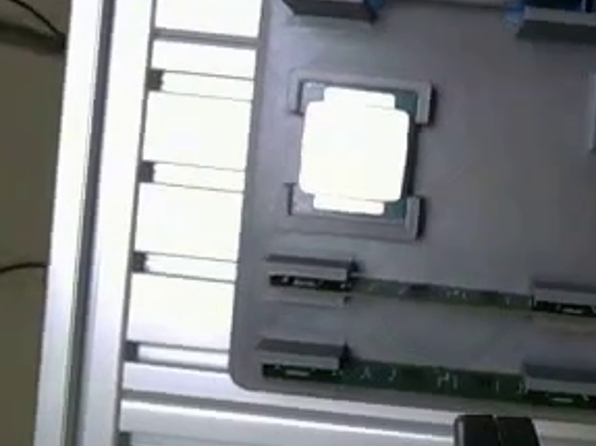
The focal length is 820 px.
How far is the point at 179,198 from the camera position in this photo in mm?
367

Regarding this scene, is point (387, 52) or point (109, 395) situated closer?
point (387, 52)

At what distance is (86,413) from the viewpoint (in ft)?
1.261

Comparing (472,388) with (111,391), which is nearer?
(472,388)

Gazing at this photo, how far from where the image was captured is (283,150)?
348mm

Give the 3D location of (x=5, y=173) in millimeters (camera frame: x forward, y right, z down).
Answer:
(1306, -433, -75)

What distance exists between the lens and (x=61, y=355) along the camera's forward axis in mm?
379

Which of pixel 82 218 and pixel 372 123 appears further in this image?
pixel 82 218

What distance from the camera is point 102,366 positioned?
37.7 centimetres

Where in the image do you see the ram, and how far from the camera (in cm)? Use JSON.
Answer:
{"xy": [437, 376], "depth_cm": 34.1}

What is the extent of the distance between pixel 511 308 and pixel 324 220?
8.6 centimetres

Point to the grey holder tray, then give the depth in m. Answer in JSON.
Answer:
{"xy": [567, 220], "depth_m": 0.328}

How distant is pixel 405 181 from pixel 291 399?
10.9 centimetres

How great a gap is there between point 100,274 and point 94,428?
0.068 meters

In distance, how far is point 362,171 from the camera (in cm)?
32.9

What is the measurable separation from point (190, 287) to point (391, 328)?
0.296ft

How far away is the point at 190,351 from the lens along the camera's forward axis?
37.2 cm

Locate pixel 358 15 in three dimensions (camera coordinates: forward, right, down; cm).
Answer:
(32.8, 2.5, -8.4)

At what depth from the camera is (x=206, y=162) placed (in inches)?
14.32
